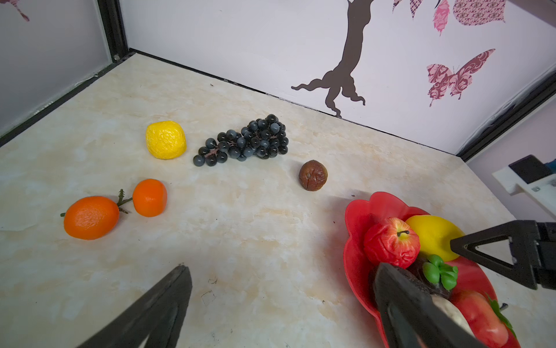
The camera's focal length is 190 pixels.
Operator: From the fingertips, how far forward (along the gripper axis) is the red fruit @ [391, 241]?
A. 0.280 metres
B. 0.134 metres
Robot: B
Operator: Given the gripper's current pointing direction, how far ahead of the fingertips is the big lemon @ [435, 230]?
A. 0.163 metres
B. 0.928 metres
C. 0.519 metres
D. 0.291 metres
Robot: A
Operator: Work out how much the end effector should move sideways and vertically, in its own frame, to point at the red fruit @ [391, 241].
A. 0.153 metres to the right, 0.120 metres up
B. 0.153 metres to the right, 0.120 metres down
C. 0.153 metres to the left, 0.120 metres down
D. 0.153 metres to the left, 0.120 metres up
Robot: B
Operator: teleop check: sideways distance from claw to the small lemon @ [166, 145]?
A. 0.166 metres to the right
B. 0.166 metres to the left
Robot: B
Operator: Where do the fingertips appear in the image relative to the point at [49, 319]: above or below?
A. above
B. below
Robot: A
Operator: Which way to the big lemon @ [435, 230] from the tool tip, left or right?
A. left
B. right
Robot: B
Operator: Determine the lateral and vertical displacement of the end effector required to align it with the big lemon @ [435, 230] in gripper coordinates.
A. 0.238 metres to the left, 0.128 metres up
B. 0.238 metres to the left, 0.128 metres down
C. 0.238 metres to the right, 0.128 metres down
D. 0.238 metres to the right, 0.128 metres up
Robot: C
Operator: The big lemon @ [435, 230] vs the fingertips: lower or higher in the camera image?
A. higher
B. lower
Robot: A
